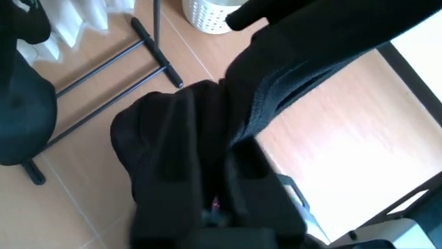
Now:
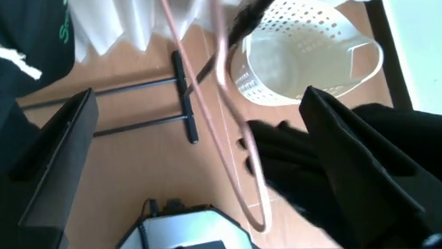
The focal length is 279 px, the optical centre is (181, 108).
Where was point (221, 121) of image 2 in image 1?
[195, 60]
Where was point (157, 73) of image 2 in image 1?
[125, 42]
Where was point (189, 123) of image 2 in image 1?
[169, 71]
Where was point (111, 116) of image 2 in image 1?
[100, 91]
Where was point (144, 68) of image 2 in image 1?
[112, 43]
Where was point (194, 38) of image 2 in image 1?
[143, 2]
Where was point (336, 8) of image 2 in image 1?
out of view
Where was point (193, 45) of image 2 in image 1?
[145, 8]
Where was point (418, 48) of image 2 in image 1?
out of view
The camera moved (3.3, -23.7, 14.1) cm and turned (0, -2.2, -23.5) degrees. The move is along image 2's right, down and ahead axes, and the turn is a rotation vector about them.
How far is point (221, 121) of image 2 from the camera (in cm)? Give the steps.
Same point in image 1: (195, 60)
Lens distortion: small
Without the rotation = (195, 60) rotated by (0, 2.2, 23.5) degrees = (224, 72)
Shift in y = 72 - 121 = -49 px
Pixels from centre = 72 - 108 = -36 px
Depth = (focal length × move down - pixels from centre × move ahead) / shift = (279 × (-23.7) - (-36) × 14.1) / (-49) = (-6612.3 - (-507.6)) / (-49) = -6104.7 / (-49) = 124.6 cm
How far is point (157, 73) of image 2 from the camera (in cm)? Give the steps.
Same point in image 1: (125, 42)
Lens distortion: small
Without the rotation = (125, 42) rotated by (0, 2.2, 23.5) degrees = (166, 28)
Shift in y = 28 - 73 = -45 px
Pixels from centre = 28 - 108 = -80 px
Depth = (focal length × move down - pixels from centre × move ahead) / shift = (279 × (-23.7) - (-80) × 14.1) / (-45) = (-6612.3 - (-1128)) / (-45) = -5484.3 / (-45) = 121.9 cm
